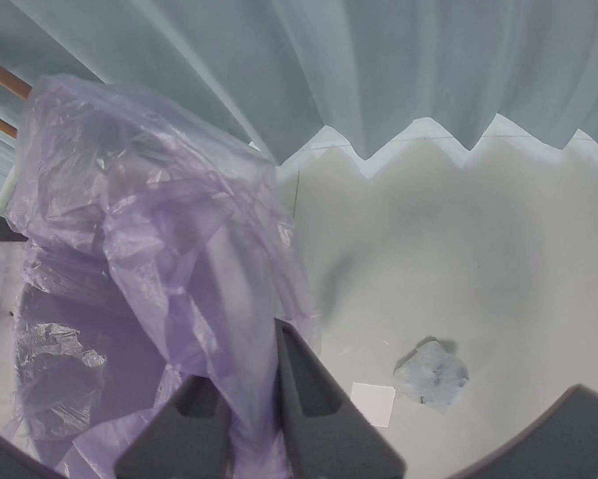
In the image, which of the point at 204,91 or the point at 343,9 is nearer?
the point at 343,9

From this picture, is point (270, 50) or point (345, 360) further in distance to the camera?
point (345, 360)

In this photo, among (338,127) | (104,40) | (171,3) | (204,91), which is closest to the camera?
(171,3)

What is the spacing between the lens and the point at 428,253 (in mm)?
393

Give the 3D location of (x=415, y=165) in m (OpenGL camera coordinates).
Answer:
(0.243, 0.143, -0.440)

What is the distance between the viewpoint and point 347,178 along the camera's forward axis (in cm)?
48.8

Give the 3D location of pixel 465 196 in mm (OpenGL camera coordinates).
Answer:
(318, 72, -390)

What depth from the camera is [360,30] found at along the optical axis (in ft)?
0.701

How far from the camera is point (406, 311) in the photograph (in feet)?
1.239

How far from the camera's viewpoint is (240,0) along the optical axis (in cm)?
19.5

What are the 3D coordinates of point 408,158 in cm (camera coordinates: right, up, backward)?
(23.5, 16.2, -45.0)

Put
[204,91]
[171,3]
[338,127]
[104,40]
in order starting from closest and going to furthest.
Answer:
[171,3], [104,40], [204,91], [338,127]

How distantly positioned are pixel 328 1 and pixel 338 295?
1.470 feet

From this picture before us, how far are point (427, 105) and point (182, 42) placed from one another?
443 mm

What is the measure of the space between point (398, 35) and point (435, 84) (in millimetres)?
152

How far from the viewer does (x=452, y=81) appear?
1.033 ft

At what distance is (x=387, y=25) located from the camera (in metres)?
0.210

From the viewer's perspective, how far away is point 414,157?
446mm

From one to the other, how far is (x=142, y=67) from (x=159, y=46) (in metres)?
0.051

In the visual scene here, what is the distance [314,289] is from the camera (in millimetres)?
445

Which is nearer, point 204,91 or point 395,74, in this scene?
point 395,74

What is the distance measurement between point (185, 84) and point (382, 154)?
43.4 cm

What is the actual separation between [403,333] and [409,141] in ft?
1.235
